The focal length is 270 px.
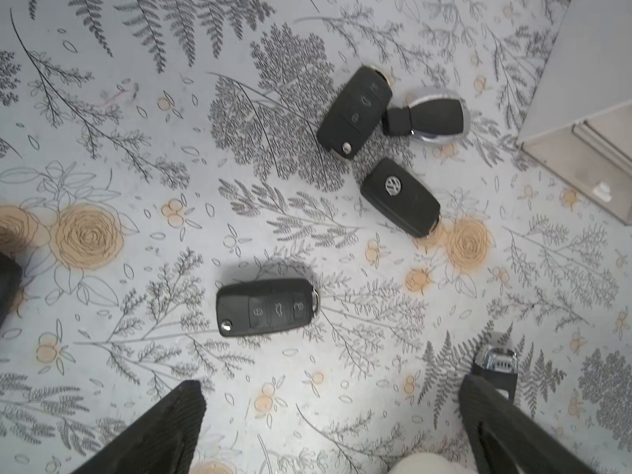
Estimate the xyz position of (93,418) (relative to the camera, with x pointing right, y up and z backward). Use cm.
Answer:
(-14.3, -11.0, -17.8)

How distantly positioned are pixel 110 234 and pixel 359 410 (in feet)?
0.70

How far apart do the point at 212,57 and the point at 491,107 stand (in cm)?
22.8

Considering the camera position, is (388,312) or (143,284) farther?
(388,312)

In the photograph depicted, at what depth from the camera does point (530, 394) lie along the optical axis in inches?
9.40

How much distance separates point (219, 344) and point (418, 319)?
0.16 meters

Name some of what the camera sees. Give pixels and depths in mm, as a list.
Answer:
- cabinet (620, 123): 171 mm
- key (268, 307): 179 mm

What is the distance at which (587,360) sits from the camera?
0.25 m

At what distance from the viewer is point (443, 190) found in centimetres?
22.0

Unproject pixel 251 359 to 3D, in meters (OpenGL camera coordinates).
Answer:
(-0.046, -0.083, -0.195)

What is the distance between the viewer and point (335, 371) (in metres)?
0.21

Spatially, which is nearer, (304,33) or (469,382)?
(469,382)

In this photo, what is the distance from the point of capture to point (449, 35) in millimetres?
218

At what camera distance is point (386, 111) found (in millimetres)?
194

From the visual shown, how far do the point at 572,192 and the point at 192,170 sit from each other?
33.5cm

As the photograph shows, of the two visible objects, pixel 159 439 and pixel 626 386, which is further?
pixel 626 386

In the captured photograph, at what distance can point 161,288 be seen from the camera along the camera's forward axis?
18.4 centimetres

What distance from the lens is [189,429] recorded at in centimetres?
8.9
